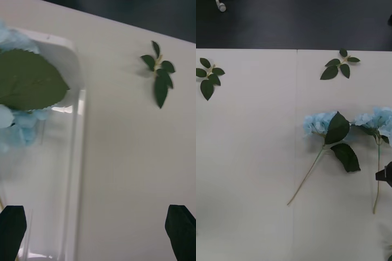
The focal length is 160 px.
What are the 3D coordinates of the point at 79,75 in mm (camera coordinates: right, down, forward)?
(-29, -91, 261)

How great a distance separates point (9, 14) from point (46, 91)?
270 mm

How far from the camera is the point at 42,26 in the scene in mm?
349

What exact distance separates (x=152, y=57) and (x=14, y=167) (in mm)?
359

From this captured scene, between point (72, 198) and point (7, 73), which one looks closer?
point (7, 73)

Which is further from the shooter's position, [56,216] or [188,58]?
[188,58]

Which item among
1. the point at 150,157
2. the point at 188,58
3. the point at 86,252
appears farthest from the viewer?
the point at 188,58

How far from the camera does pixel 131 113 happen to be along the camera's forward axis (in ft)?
1.137

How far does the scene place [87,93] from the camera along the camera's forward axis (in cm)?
33.5

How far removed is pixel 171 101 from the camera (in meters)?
0.378

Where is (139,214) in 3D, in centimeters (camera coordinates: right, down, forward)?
(8.1, 15.9, 30.0)

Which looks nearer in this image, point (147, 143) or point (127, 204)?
point (127, 204)

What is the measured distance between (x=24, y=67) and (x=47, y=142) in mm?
141

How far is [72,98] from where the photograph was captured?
320mm

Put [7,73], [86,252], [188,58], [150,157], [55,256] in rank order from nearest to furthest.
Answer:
[7,73], [55,256], [86,252], [150,157], [188,58]

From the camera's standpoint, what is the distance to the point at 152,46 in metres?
0.406

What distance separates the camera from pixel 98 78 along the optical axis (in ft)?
1.144

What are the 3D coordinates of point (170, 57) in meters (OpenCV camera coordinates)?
(0.190, -0.191, 0.411)

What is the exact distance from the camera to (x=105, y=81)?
35.1cm

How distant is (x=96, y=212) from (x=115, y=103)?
217mm

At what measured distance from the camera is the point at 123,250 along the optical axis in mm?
279

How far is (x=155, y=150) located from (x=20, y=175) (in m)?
0.263

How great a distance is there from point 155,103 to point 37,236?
342mm
